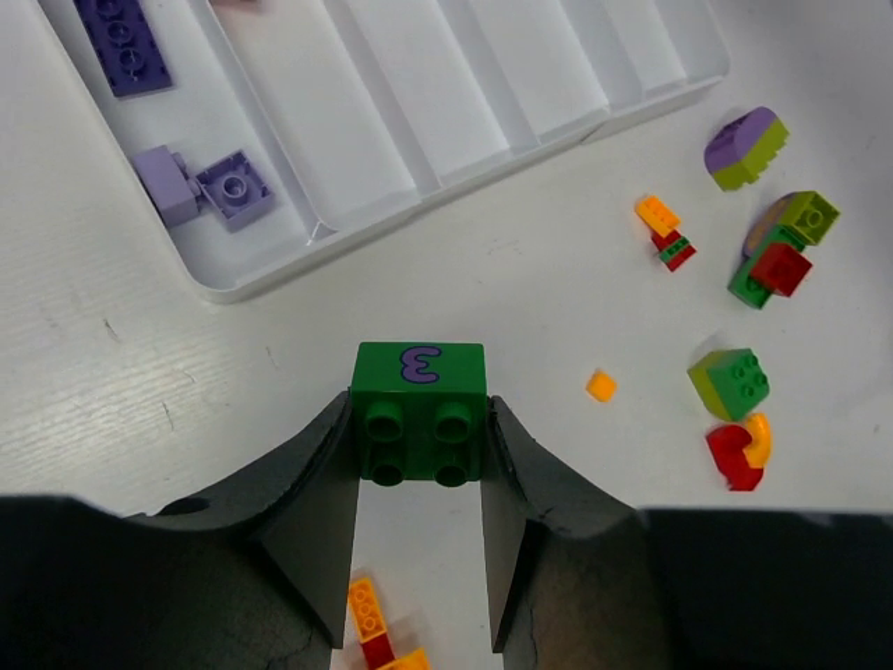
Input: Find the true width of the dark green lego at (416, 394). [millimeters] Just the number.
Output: 31
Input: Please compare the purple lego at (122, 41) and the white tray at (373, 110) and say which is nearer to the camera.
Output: purple lego
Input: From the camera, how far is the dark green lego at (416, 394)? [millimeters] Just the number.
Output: 126
